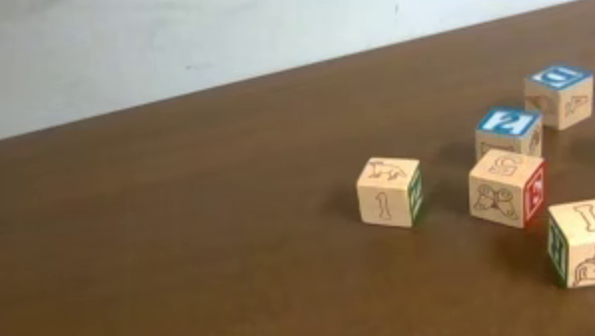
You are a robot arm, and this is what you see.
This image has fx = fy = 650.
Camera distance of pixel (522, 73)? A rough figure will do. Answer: 534 mm.
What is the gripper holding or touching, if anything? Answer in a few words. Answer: Nothing that can be seen
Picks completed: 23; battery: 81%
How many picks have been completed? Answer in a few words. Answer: 23 picks
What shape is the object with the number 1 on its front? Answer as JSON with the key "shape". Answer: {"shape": "cube"}
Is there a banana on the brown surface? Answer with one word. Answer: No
